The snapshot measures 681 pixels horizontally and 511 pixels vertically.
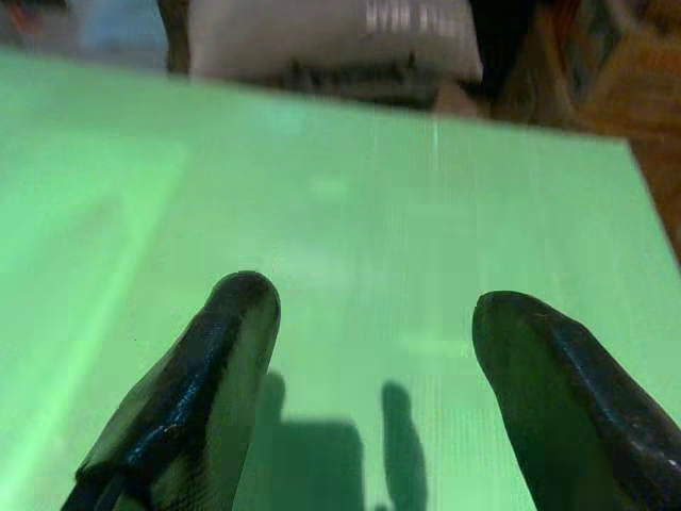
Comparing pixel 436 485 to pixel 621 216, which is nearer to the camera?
pixel 436 485

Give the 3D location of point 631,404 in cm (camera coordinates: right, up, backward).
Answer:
(4.2, -2.2, -6.3)

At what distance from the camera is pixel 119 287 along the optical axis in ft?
0.827

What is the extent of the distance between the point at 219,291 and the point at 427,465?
161 mm

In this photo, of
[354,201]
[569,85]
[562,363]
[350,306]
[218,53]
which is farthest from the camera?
[569,85]

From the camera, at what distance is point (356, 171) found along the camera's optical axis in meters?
0.320

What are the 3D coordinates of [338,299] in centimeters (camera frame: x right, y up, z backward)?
(-0.3, -2.7, -25.3)

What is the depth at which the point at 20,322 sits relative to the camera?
0.235 metres

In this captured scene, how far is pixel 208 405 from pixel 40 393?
0.205 metres

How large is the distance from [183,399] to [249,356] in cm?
2.0

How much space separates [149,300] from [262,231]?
0.261 ft

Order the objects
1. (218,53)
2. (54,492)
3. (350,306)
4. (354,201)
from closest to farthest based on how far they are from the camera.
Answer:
1. (54,492)
2. (350,306)
3. (354,201)
4. (218,53)

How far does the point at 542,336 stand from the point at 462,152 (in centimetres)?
28.3

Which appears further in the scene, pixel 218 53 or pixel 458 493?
pixel 218 53

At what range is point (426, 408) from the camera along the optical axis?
0.219 metres

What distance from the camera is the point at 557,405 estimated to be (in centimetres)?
7.2

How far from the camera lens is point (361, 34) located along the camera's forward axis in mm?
566

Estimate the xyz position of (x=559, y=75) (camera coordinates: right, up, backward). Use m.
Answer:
(0.423, 0.351, -0.843)

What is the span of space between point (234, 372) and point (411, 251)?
21.5cm

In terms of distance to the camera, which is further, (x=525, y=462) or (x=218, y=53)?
(x=218, y=53)

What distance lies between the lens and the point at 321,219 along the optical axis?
0.290m

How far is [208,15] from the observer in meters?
0.567

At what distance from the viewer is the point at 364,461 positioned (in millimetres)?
204
